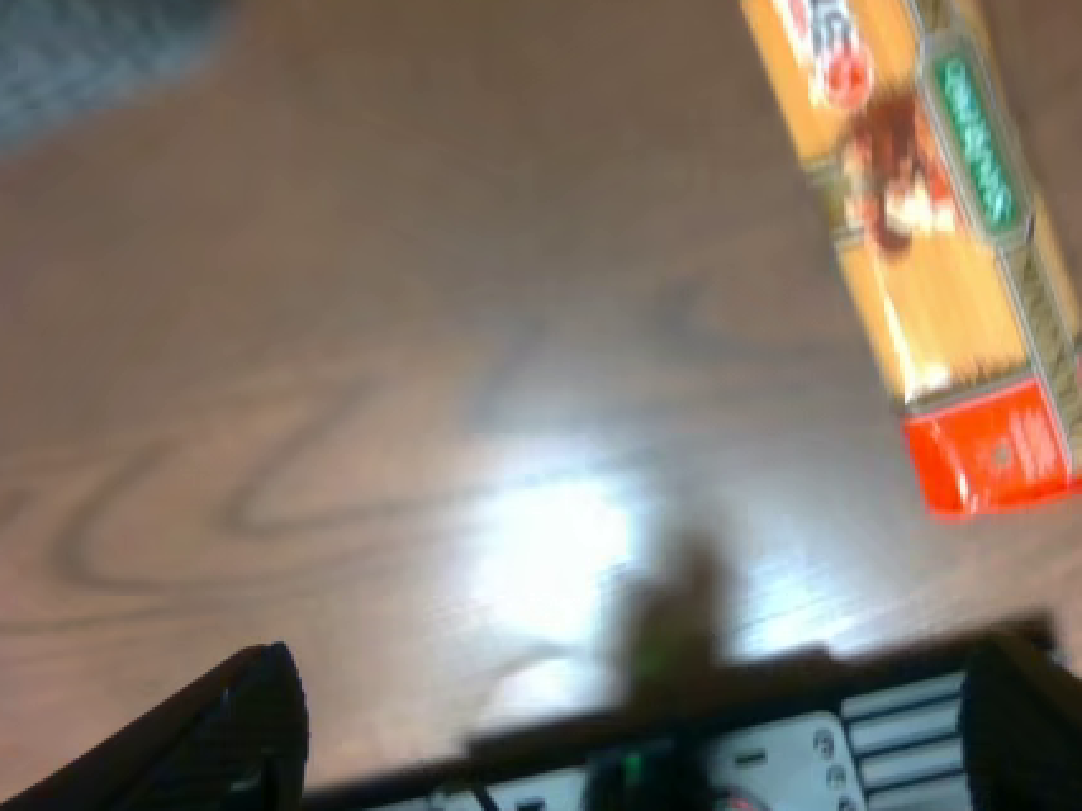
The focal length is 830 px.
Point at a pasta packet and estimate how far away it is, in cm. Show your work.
Location: (933, 201)
Opposite edges: (834, 246), (1030, 171)
Size in the image = √((1030 − 834)² + (246 − 171)²) = 210 px
Actual size ≈ 7.6 cm
Distance = focal length × actual size / size in the image = 830 × 7.6 / 210 = 30.0 cm
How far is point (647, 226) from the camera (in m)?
0.352
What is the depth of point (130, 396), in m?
0.393
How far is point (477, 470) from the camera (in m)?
0.387
